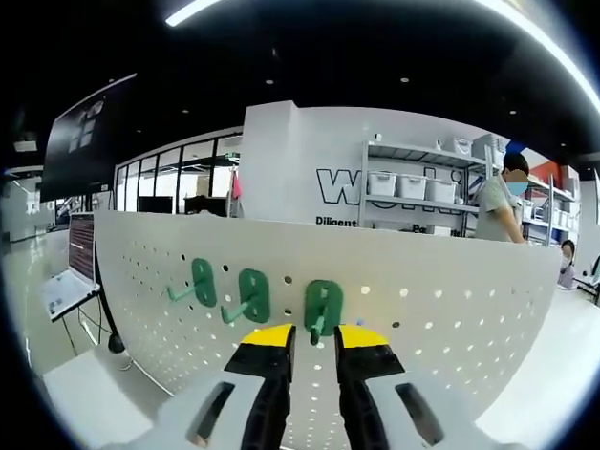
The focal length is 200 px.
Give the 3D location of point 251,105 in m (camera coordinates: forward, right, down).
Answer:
(2.615, -0.749, -1.804)

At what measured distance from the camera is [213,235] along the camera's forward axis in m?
0.145

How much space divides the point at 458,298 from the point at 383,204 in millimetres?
2485

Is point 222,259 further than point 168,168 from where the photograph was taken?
No

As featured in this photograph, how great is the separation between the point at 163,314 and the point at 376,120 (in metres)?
2.894

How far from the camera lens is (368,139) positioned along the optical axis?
7.840ft

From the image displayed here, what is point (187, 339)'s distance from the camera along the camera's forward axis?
176mm

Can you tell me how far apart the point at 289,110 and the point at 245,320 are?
2847 mm

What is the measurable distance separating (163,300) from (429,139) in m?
3.020

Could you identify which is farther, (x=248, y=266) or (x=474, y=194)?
(x=474, y=194)

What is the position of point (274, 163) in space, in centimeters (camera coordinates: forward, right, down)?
(256.4, -33.7, -80.4)

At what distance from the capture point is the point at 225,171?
353.9 cm

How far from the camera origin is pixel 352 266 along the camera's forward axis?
0.119 metres

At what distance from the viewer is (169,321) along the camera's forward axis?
0.597 ft

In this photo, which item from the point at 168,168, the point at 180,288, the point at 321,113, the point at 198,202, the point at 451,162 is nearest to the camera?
the point at 180,288

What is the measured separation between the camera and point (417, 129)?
2.196 metres

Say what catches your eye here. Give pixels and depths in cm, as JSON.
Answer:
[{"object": "pegboard", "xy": [443, 292], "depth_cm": 10.3}]

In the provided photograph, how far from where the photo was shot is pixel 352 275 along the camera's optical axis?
0.392 ft
